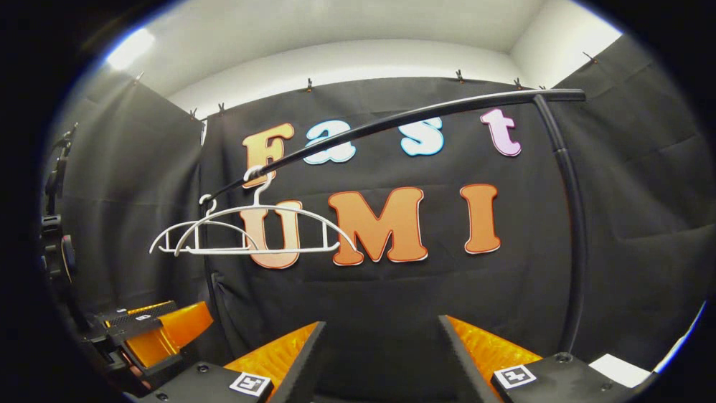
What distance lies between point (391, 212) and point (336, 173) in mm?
304

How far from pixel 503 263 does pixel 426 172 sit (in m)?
0.562

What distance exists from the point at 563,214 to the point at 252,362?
4.259ft

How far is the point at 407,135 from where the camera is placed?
3.214 feet

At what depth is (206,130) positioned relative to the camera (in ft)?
3.796

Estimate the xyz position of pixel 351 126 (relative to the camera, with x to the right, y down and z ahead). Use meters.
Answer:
(-0.036, -0.401, 1.029)

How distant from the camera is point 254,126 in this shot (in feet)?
3.645

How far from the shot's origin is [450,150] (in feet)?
3.083

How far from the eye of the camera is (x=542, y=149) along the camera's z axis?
0.878 m

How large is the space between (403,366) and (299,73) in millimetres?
2282

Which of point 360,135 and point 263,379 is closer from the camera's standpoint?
point 263,379

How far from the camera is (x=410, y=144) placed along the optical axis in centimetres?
96.9

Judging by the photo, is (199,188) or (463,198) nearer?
(463,198)

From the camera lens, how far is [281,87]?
1536mm

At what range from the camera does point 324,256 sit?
36.58 inches

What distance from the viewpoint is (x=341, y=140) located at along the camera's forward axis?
34.3cm

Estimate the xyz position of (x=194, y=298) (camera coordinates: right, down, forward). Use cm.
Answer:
(-81.4, 49.5, 80.3)

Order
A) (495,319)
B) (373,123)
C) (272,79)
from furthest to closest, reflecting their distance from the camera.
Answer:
(272,79) > (495,319) > (373,123)

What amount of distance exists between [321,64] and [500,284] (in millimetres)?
2060

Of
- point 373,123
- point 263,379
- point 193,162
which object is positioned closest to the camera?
point 263,379

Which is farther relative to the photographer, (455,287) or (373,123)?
(455,287)

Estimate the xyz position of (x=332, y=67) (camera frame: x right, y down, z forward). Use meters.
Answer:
(-0.223, -1.219, 1.523)

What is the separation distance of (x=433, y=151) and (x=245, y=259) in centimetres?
105.1
